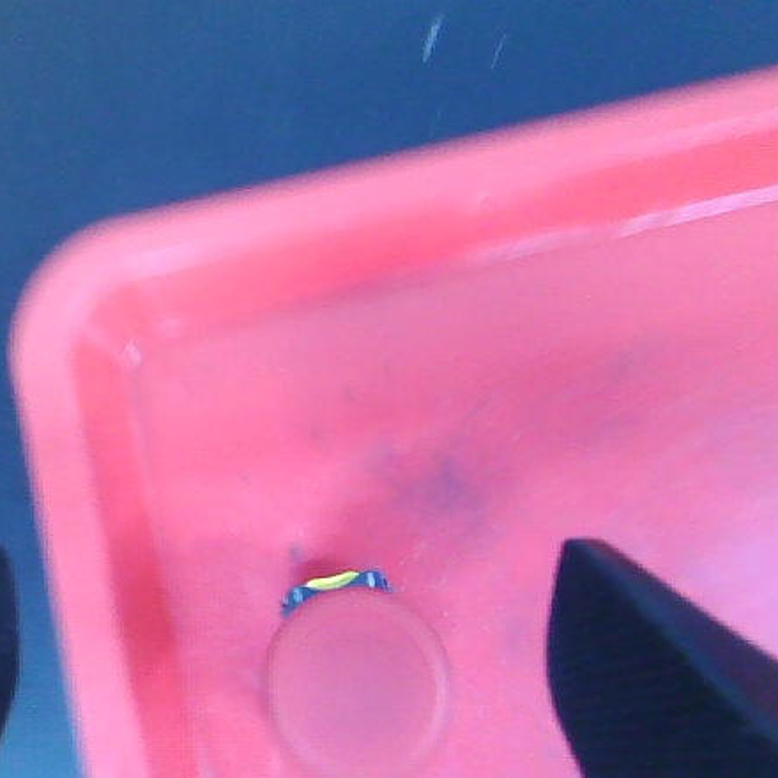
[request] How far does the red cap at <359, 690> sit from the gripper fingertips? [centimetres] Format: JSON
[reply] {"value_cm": 7.1}
